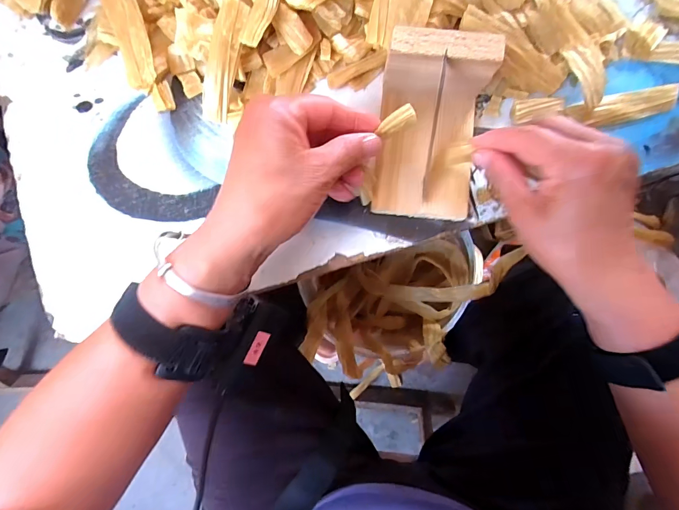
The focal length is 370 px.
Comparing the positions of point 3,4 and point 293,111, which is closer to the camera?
point 293,111

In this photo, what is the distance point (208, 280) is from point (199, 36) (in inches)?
7.83

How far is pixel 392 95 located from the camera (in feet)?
0.966

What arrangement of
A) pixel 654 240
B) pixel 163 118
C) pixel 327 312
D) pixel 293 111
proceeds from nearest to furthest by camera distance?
1. pixel 293 111
2. pixel 163 118
3. pixel 327 312
4. pixel 654 240

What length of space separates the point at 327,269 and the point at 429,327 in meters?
0.279

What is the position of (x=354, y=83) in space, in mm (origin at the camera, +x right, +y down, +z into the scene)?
(13, -141, 308)

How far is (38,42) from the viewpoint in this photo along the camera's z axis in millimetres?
320

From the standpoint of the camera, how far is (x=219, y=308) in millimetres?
218

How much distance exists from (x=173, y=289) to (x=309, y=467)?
0.844ft

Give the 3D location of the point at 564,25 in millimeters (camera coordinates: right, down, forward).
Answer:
(170, -173, 281)

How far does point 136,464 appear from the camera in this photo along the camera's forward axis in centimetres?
24.0

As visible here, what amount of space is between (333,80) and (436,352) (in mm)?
367

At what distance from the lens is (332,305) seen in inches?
21.33

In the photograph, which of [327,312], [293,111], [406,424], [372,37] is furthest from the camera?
[406,424]

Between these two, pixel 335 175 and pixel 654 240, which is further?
pixel 654 240

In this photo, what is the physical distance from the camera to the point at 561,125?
0.225 m

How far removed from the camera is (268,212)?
203 mm

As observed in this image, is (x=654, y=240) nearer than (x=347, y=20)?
No

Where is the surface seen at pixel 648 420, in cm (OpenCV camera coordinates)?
(20.5, 11.0, 24.8)

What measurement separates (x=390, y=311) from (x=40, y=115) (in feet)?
1.600

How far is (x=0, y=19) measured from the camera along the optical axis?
1.052 ft

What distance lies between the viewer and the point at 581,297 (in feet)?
0.783

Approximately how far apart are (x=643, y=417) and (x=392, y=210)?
0.220 meters
